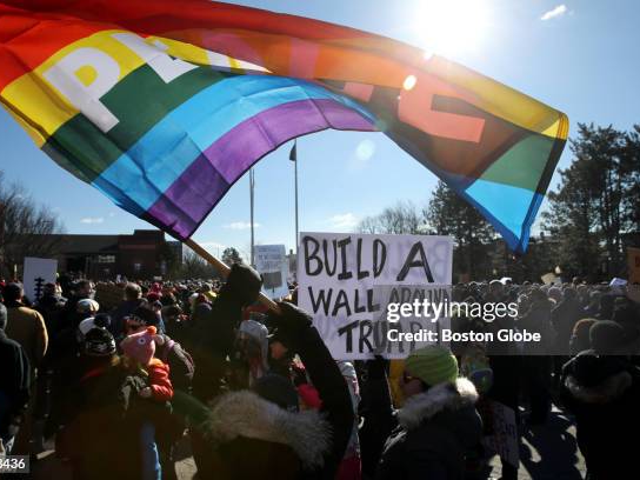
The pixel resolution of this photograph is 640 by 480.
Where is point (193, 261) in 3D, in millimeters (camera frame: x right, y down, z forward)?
(-17978, 3095, 77442)

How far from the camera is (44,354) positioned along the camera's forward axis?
618 centimetres

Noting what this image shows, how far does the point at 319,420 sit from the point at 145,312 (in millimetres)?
4261

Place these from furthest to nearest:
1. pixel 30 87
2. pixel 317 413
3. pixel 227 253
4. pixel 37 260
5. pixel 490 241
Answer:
pixel 227 253, pixel 490 241, pixel 37 260, pixel 30 87, pixel 317 413

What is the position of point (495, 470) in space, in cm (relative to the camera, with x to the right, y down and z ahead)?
(202, 265, 635)

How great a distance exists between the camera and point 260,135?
4.22 meters

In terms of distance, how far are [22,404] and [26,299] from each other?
560 centimetres

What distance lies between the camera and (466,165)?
365 cm

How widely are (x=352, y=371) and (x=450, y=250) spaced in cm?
142

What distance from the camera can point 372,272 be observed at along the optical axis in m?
4.84

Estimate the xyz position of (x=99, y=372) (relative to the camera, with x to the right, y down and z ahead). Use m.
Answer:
(-1.65, 0.99, 4.06)

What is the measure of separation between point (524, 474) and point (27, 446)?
5674mm

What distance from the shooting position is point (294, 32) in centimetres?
337

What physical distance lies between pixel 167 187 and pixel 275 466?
200 centimetres

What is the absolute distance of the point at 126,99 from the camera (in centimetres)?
349

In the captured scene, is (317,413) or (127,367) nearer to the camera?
(317,413)

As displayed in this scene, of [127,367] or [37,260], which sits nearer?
[127,367]

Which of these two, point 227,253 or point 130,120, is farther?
point 227,253

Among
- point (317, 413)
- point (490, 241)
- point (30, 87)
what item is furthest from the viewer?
point (490, 241)

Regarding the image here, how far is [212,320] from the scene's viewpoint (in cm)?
228

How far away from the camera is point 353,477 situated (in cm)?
400

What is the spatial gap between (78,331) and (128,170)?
10.0 feet

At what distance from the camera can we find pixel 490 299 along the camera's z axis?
1038cm
